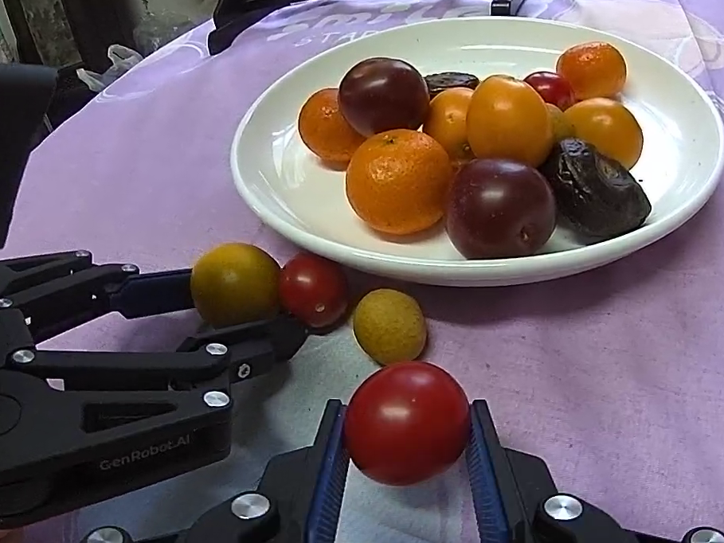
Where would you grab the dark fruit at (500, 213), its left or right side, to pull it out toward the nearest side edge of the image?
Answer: right
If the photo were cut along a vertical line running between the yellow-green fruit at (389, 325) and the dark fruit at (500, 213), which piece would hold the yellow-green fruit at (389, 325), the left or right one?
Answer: left
